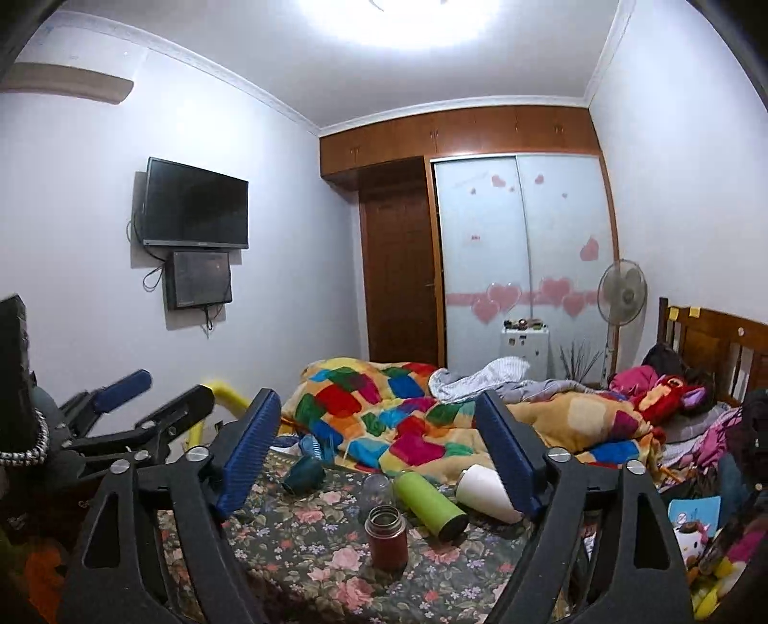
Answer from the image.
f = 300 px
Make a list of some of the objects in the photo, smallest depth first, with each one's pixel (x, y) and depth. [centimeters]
1. red thermos bottle: [385, 526]; 33.6 cm
2. green cylindrical bottle: [442, 518]; 40.3 cm
3. white cylindrical bottle: [480, 488]; 44.5 cm
4. clear plastic bottle: [377, 491]; 47.6 cm
5. dark teal cup: [306, 475]; 57.1 cm
6. colorful patchwork blanket: [385, 418]; 110.4 cm
7. wall-mounted television: [185, 205]; 122.2 cm
8. standing electric fan: [622, 289]; 137.8 cm
9. brown wooden door: [575, 130]; 170.1 cm
10. brown wooden door: [537, 126]; 182.8 cm
11. brown wooden door: [497, 131]; 197.4 cm
12. brown wooden door: [455, 132]; 211.1 cm
13. brown wooden door: [412, 136]; 225.4 cm
14. brown wooden door: [370, 145]; 240.5 cm
15. brown wooden door: [338, 151]; 252.8 cm
16. brown wooden door: [399, 272]; 313.5 cm

